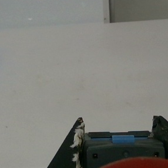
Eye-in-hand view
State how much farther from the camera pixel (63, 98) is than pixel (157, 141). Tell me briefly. Something like 0.425 meters.
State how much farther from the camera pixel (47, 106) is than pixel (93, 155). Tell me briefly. Something like 0.413 meters.
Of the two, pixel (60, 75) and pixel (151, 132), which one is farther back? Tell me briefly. Pixel (60, 75) lies farther out.
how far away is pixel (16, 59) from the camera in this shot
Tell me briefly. Looks like 0.633 meters.
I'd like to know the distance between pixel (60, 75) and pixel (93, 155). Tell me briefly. The distance is about 0.493 meters.
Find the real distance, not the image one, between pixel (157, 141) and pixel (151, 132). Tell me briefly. It's about 0.010 meters.
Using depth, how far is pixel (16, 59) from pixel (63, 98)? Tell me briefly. Just about 0.204 meters.
